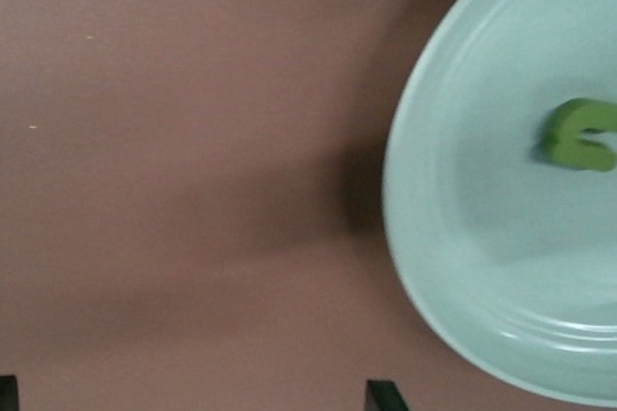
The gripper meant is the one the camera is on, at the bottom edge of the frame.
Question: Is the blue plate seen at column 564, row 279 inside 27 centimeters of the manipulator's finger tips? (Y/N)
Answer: Y

